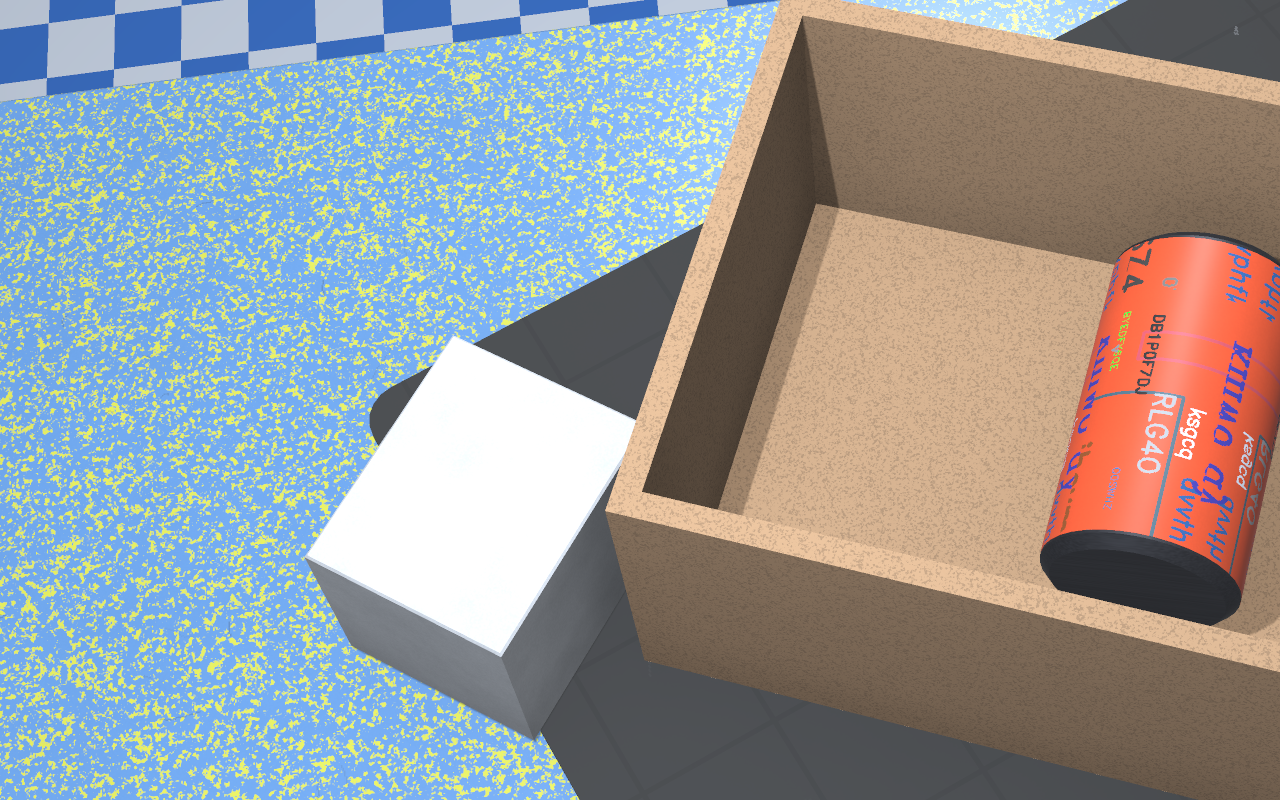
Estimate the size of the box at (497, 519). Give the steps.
Actual size ≈ 11.6 cm
Endpoints: (405, 672), (575, 392)
Apparent size = √((575 - 405)² + (672 - 392)²) = 328 px
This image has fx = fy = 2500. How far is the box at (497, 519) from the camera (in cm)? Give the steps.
Distance from the camera = focal length · actual size / apparent size = 2500 · 11.6 / 328 = 88.4 cm
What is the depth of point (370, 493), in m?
0.82
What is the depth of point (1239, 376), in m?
0.82
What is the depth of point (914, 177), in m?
0.90
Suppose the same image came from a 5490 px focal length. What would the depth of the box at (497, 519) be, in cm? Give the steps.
Distance from the camera = focal length · actual size / apparent size = 5490 · 11.6 / 328 = 194.2 cm
